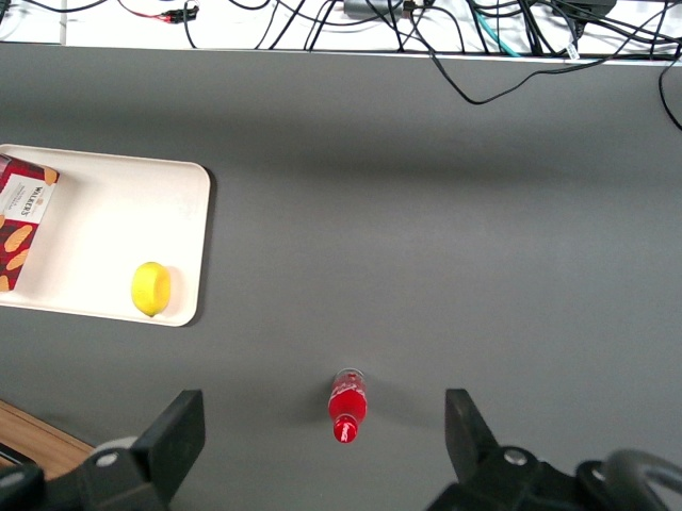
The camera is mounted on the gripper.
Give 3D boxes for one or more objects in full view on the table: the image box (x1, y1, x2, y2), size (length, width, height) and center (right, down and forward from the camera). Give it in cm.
red soda bottle: [328, 368, 367, 443], [4.7, 4.3, 18.6], [1.1, 19.5, 56.5] cm

